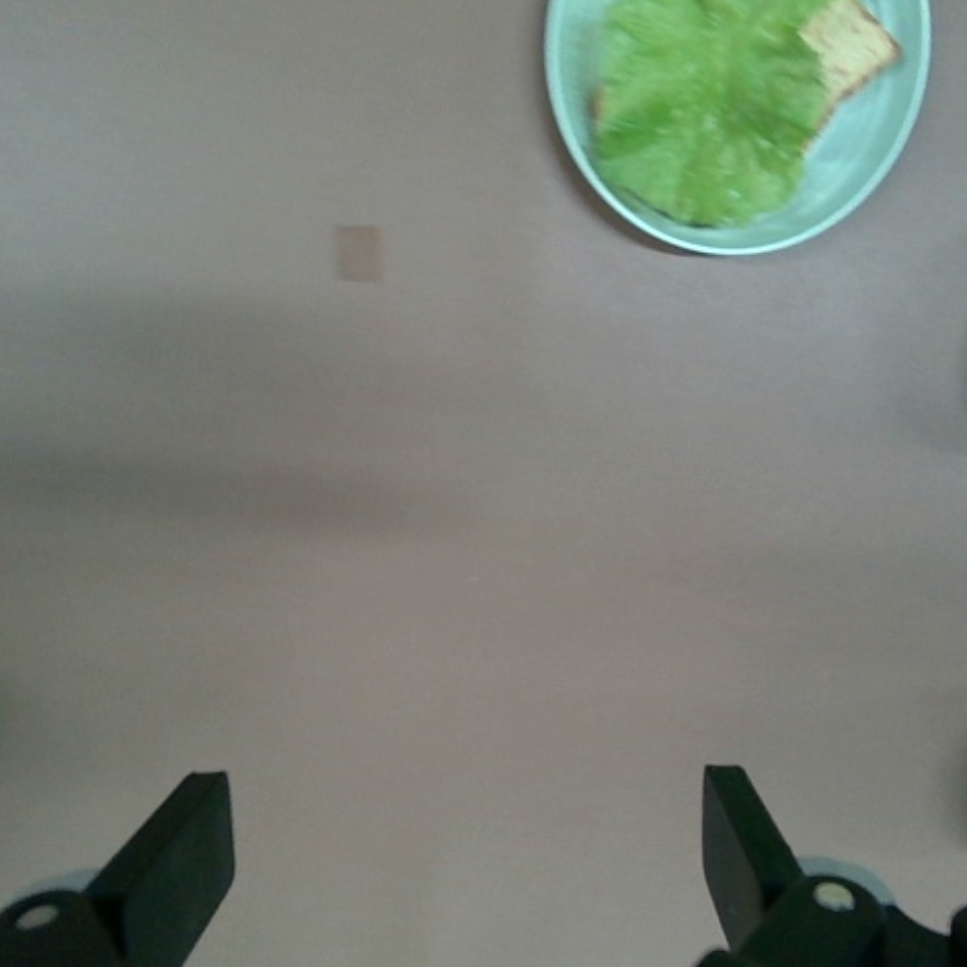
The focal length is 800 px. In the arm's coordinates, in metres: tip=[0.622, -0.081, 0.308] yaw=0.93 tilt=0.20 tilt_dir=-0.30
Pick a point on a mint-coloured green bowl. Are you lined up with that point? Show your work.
Mint-coloured green bowl: pixel (859, 146)
Where the gripper would land: (466, 441)
Gap right in the picture ≈ 0.220 m
Gap up in the picture ≈ 0.160 m
Picture right, in the arm's axes = (cos(yaw), sin(yaw)) = (cos(0.93), sin(0.93)) = (0.598, 0.802)
Picture up, in the arm's axes = (-sin(yaw), cos(yaw)) = (-0.802, 0.598)
Move = gap right · picture right + gap up · picture up = 0.220 · (0.598, 0.802) + 0.160 · (-0.802, 0.598) = (0.003, 0.272) m
New position = tip + move = (0.622, -0.081) + (0.003, 0.272) = (0.625, 0.191) m
Distance to move = √(0.003² + 0.272²) = 0.272 m
Lined up (within 0.02 m)? 0.272 ≥ 0.02, so no
